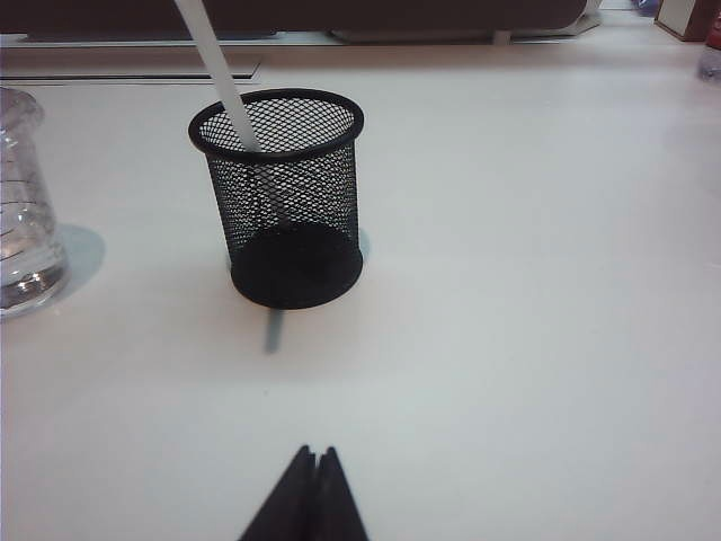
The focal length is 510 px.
In this image, the depth of pixel <151, 170> is roughly 43.6 centimetres.
Of pixel <372, 130> and pixel <154, 419>, the one with the larger depth is pixel <372, 130>.
The direct distance between pixel <597, 466> and pixel <154, 419> works out to 20.1 centimetres.
The estimated depth of pixel <372, 428> from the camera is 23.8 centimetres.
Pixel <250, 114> and pixel <151, 170> are 17.6 centimetres apart.
The real-world distance between pixel <166, 277> and pixel <372, 130> is approximately 25.9 centimetres.
